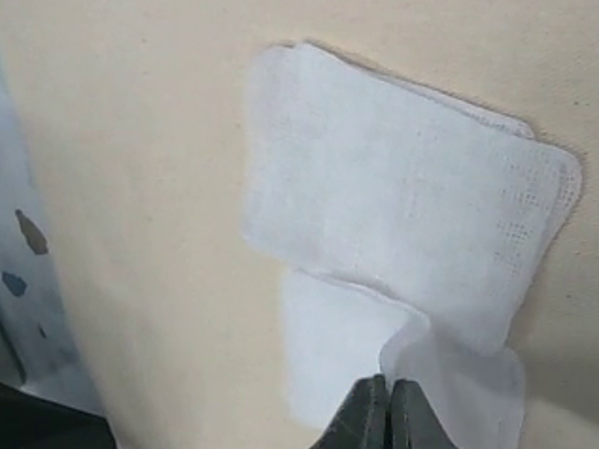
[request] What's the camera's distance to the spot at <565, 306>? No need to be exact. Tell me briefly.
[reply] Roughly 132 mm from the viewpoint.
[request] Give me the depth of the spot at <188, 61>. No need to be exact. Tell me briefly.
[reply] About 185 mm.
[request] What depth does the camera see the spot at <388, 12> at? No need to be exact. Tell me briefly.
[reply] Close to 141 mm.
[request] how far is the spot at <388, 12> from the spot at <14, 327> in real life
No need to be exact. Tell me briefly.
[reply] Close to 249 mm.
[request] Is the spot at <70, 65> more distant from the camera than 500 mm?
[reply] No
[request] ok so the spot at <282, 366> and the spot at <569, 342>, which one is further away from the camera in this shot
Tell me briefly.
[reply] Farther: the spot at <282, 366>
